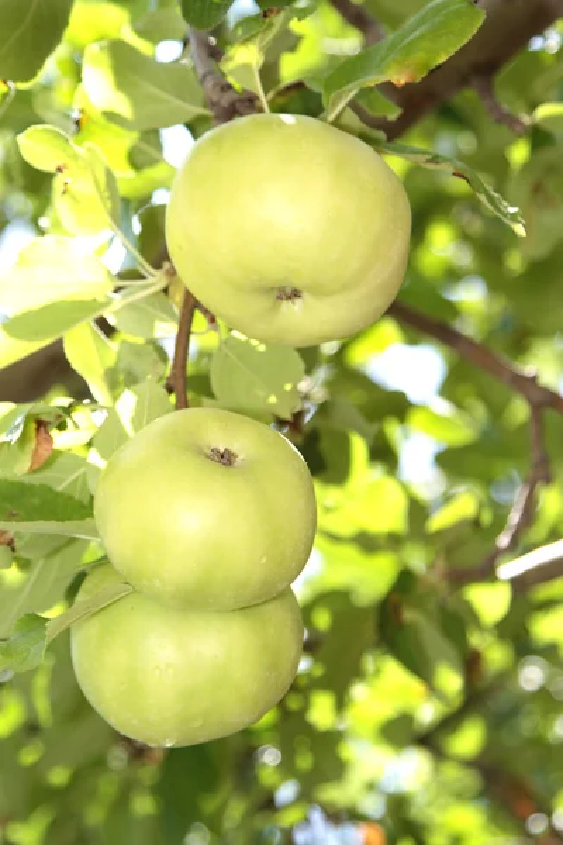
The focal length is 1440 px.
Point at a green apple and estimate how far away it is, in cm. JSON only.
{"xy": [287, 230], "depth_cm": 43.6}
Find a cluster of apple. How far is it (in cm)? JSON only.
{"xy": [228, 469], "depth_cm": 43.4}
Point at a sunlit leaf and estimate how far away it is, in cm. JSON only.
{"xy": [140, 88], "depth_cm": 54.2}
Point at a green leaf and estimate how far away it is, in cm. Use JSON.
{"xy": [460, 173], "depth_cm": 47.5}
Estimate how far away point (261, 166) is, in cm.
43.8
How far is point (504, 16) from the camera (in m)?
0.71
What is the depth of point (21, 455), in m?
0.49
